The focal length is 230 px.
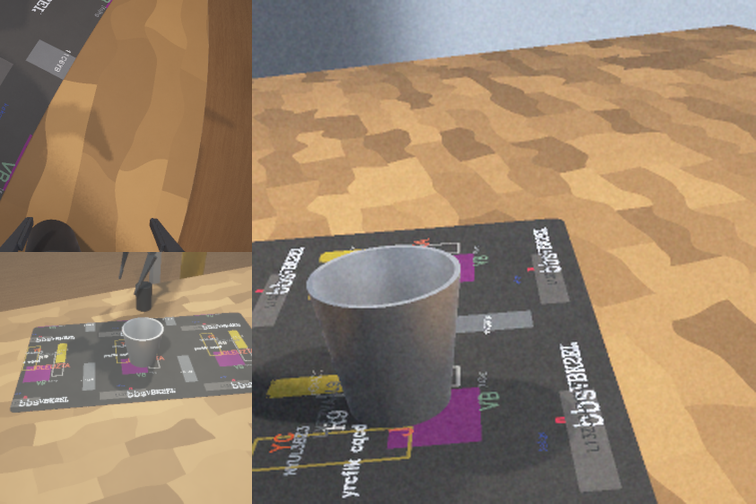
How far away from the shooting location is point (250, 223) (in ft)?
4.44

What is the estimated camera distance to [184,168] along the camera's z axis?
21.8cm

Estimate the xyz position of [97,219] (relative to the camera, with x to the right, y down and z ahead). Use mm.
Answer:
(-23, 81, 184)

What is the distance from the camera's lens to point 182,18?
24.2 centimetres

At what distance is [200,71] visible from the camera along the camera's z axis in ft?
0.79

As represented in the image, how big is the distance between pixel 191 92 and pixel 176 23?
0.272 ft

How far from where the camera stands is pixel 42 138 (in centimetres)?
17.7

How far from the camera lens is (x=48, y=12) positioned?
19.0 cm

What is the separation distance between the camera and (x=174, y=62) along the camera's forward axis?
0.23 meters

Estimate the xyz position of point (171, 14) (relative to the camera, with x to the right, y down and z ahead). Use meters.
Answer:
(0.056, -0.127, 0.238)

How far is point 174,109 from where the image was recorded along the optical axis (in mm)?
221

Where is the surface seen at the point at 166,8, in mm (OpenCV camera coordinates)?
(51, -135, 236)

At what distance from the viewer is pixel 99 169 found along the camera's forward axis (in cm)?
19.0
